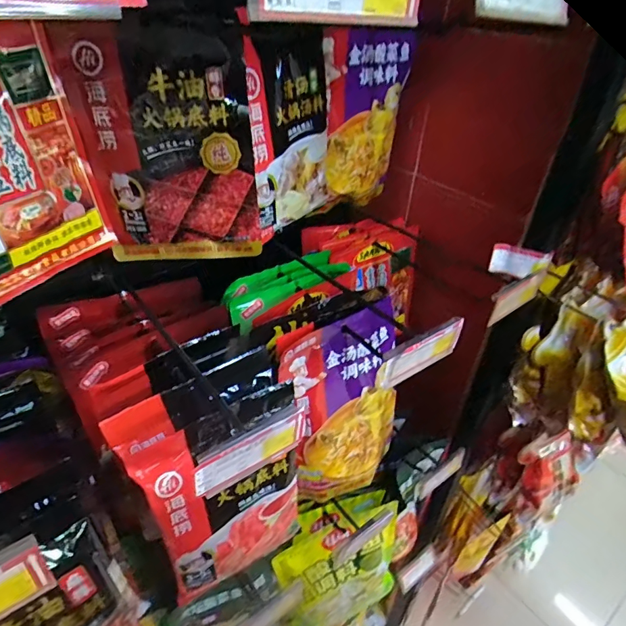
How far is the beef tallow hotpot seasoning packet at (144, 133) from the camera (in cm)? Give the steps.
Edge pixels: (141, 9), (173, 259)
Actual size ≈ 23.4 cm
Size in pixels = √((173 − 141)² + (259 − 9)²) = 252 px
Focal length ≈ 450 px
Distance = focal length × actual size / size in pixels = 450 × 23.4 / 252 = 41.8 cm
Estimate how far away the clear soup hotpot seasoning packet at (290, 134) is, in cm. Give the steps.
Edge pixels: (242, 9), (265, 231)
Actual size ≈ 25.2 cm
Size in pixels = √((265 − 242)² + (231 − 9)²) = 223 px
Distance = focal length × actual size / size in pixels = 450 × 25.2 / 223 = 50.9 cm
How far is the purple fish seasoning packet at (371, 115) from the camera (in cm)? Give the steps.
Edge pixels: (362, 26), (362, 205)
Actual size ≈ 24.5 cm
Size in pixels = 205 − 26 = 179 px
Distance = focal length × actual size / size in pixels = 450 × 24.5 / 179 = 61.6 cm
